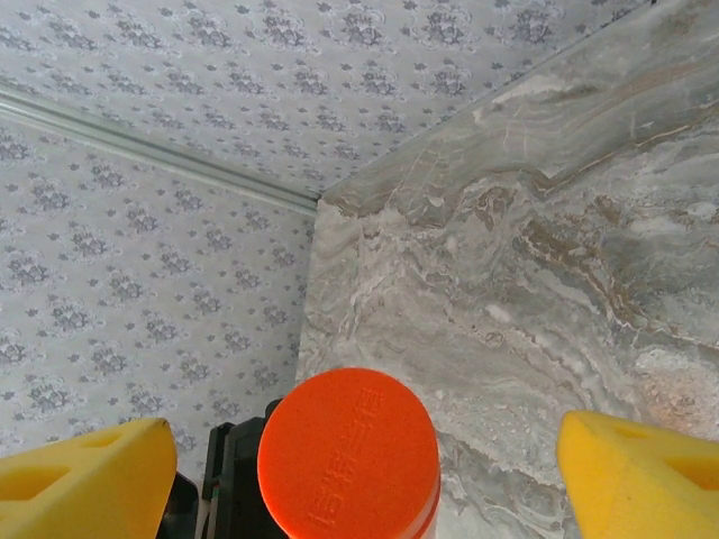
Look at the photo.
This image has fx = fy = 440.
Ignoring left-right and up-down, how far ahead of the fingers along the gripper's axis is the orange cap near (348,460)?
0.6 in
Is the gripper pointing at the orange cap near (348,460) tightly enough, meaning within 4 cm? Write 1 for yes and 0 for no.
1
